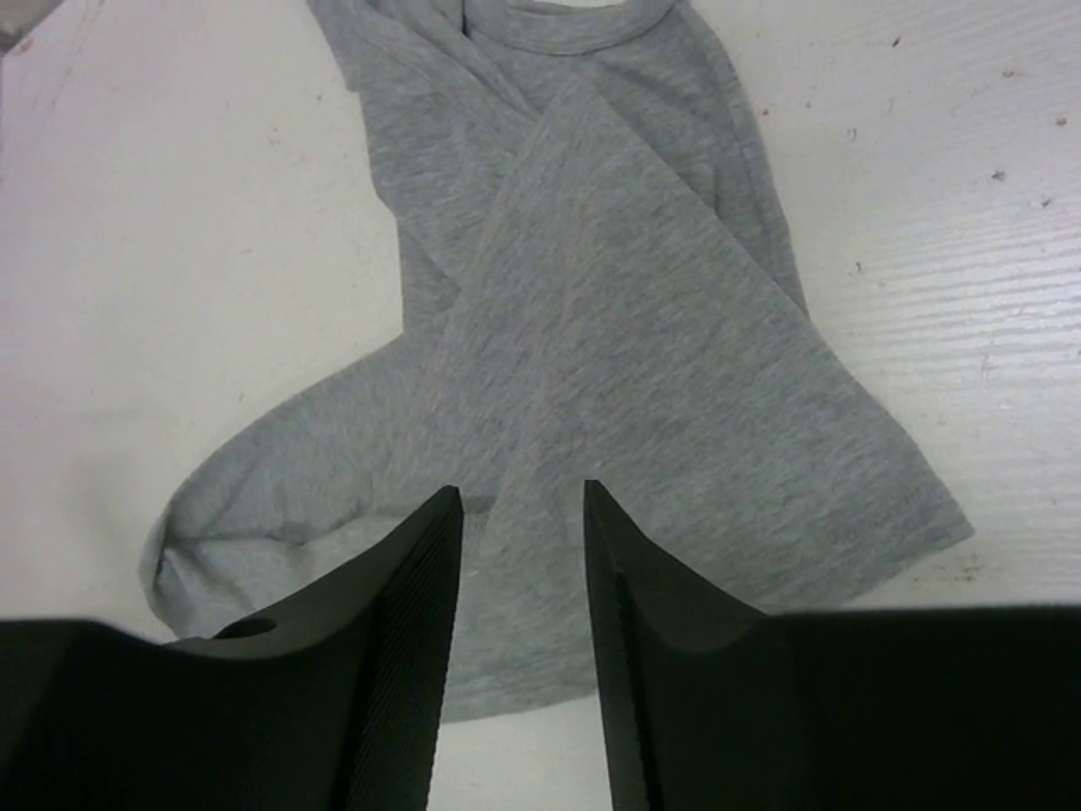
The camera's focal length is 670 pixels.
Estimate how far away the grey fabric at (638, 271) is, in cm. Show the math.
Real size ~ 27.4 cm
Edges: (507, 711), (710, 33)
Apparent size = sqrt((710 - 507)**2 + (711 - 33)**2) = 708 px
Distance from the camera = focal length * real size / apparent size = 670 * 27.4 / 708 = 25.9 cm
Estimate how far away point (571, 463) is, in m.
0.26
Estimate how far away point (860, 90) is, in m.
0.21
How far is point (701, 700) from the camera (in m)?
0.05
